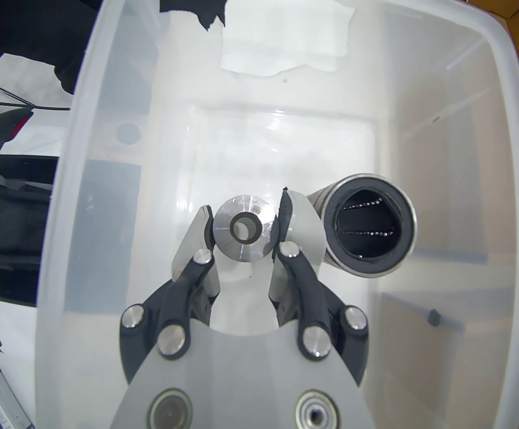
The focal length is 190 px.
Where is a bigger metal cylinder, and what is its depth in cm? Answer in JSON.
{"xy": [368, 218], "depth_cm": 11.4}
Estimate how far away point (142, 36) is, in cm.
9.2
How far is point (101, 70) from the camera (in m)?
0.072
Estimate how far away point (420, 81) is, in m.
0.122
